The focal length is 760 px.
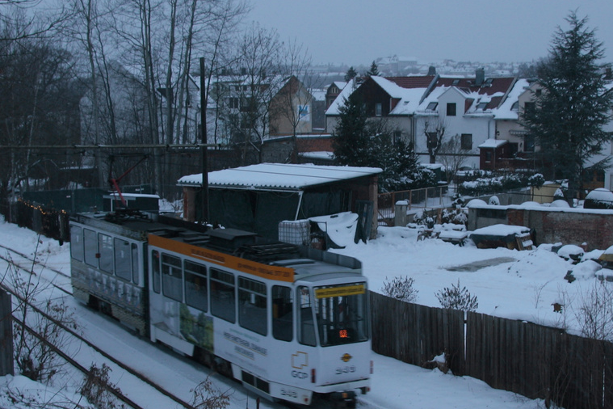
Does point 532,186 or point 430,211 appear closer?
point 430,211

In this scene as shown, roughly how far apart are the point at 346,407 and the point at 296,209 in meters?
17.7

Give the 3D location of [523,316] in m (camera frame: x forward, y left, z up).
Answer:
(18.43, -5.40, -2.78)

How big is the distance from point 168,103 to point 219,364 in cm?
3002

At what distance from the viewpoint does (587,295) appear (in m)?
21.6

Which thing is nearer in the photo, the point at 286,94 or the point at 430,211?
the point at 430,211

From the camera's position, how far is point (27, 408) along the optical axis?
11.3m

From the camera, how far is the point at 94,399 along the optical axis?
13560 millimetres

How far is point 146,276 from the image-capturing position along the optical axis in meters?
17.7

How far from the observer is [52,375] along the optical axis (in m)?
15.4

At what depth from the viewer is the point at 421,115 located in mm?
62276

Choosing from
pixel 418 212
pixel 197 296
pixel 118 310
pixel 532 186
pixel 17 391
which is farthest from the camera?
pixel 532 186

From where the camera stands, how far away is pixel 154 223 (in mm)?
19436

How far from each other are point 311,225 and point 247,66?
1719 centimetres

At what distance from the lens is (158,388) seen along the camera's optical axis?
1495cm

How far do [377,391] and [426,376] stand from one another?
56.5 inches

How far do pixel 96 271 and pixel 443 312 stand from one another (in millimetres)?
10103

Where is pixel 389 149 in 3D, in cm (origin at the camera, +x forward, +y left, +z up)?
(4108, -456, 296)

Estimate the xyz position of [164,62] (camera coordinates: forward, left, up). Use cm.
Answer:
(4467, 814, 816)

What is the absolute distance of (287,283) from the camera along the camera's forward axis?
42.0 ft

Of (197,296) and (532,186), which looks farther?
(532,186)

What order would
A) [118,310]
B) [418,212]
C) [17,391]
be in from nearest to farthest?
[17,391] → [118,310] → [418,212]

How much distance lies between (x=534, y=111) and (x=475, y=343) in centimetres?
3189
